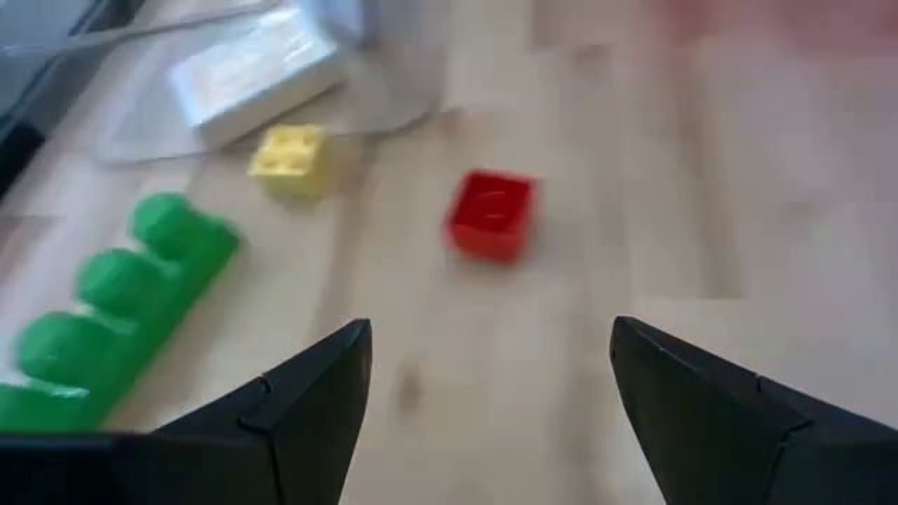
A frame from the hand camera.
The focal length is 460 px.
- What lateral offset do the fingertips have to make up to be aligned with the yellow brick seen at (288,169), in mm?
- From here, 92 mm left.
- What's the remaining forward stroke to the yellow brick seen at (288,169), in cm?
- 12.8 cm.
